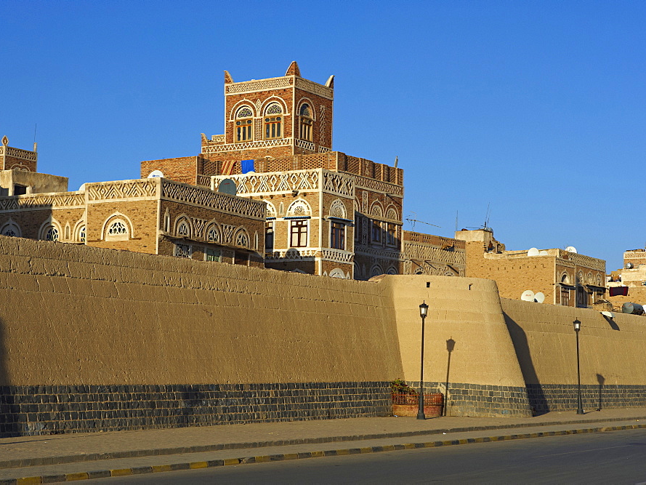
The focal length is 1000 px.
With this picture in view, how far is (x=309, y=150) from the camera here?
62263mm

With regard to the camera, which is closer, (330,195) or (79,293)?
(79,293)

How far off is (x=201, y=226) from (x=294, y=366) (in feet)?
53.2

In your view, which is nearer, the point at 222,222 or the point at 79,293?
the point at 79,293

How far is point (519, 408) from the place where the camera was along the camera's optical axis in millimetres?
32340

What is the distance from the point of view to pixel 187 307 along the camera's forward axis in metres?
24.3

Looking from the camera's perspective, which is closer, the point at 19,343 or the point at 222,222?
the point at 19,343

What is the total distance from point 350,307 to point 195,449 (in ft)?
41.2

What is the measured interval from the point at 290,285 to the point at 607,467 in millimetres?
12015

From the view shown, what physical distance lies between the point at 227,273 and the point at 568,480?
12.1 metres

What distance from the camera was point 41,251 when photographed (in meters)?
20.8

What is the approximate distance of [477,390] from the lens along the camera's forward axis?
31.8 m

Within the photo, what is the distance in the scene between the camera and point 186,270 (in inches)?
966

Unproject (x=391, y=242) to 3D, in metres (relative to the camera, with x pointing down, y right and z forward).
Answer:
(0.00, 4.33, 63.02)

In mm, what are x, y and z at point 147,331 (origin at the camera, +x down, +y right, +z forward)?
(2055, -4042, 22935)

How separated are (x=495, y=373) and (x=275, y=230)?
2404 cm

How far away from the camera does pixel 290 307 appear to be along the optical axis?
27886 millimetres

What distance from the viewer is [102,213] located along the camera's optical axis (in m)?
41.9

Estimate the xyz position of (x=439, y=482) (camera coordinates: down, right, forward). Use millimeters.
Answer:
(3695, 1792, 15326)

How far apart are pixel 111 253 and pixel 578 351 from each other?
23855mm

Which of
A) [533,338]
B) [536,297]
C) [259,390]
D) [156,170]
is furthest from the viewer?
[156,170]

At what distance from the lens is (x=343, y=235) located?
54647mm

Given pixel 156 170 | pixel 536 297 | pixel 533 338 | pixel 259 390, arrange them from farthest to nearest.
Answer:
pixel 156 170
pixel 536 297
pixel 533 338
pixel 259 390
